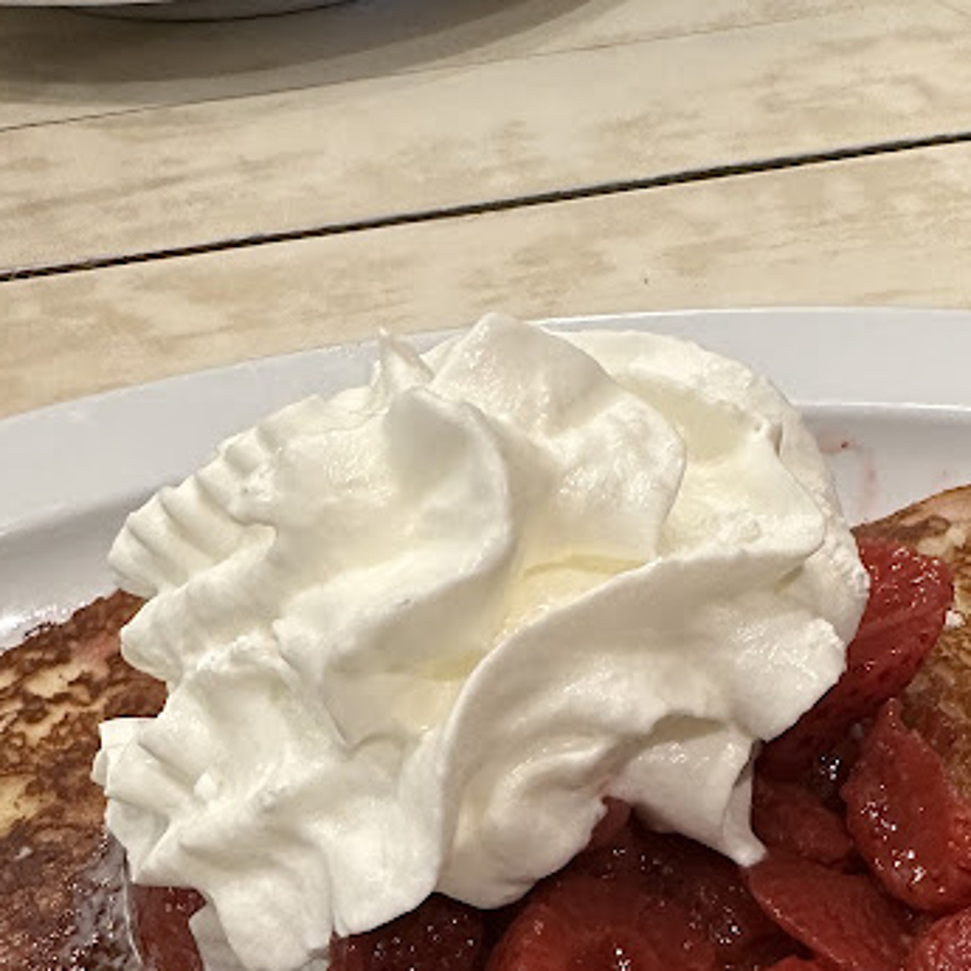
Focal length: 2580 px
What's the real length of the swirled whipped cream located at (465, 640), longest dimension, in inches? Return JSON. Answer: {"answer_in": 2.7}
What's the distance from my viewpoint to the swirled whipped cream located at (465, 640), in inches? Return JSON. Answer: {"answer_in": 8.5}
